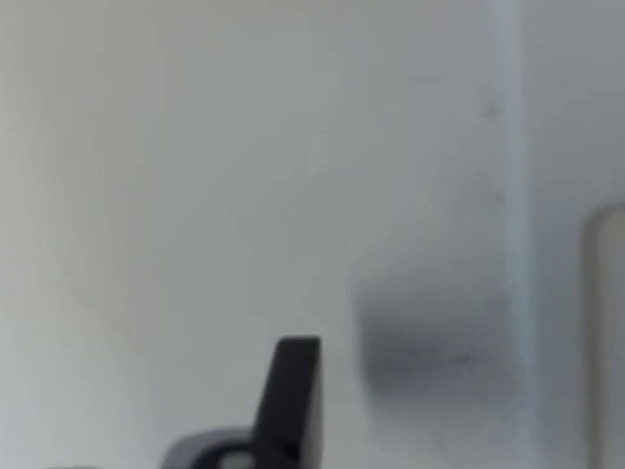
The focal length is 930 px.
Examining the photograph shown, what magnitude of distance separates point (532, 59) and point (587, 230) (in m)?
0.026

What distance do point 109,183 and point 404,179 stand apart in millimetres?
58

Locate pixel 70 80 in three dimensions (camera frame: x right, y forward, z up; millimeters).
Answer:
(-42, 170, 27)

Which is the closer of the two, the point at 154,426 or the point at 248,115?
the point at 248,115

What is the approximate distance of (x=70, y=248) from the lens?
0.596 ft

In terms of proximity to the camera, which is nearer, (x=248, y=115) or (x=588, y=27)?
(x=588, y=27)

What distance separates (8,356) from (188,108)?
7.4 centimetres

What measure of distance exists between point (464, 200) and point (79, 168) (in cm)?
7.4

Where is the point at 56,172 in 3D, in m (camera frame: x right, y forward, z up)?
(-0.047, 0.178, 0.011)

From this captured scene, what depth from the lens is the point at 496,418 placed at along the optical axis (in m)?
0.148

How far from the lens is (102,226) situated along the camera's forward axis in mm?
176

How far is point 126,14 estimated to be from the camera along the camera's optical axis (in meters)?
0.160

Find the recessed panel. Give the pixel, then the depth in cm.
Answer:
[59,214], 18.0 cm

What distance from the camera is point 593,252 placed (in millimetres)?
133

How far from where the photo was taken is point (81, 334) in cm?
18.7

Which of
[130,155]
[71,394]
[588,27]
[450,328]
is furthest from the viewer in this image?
[71,394]

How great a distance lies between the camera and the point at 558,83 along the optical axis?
0.128 metres

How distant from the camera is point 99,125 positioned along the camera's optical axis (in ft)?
0.556
